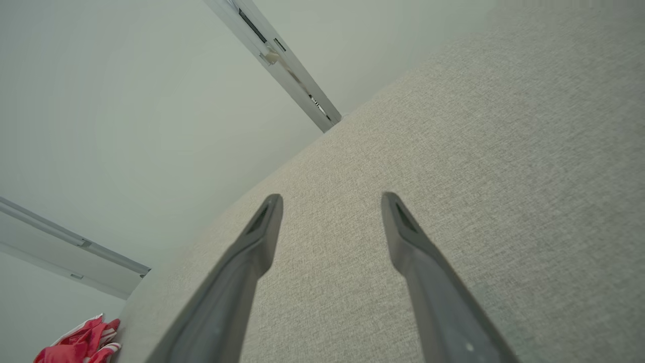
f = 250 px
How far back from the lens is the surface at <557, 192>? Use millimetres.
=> 148
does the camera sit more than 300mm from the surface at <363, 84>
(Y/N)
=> Y.
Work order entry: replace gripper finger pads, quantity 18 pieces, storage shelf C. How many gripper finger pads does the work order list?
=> The work order lists 18 pieces.
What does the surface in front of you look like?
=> It is a plain, light grey-beige surface with a fine speckled texture.
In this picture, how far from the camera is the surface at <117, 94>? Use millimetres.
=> 628
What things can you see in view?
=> Gripper fingers, a speckled surface, a pale wall or panel with metal-like strips, and a crumpled red item with some white
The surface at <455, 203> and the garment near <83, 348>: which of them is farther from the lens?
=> garment near <83, 348>
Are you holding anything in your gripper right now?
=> No, the gripper's fingers are open and there is nothing between them.
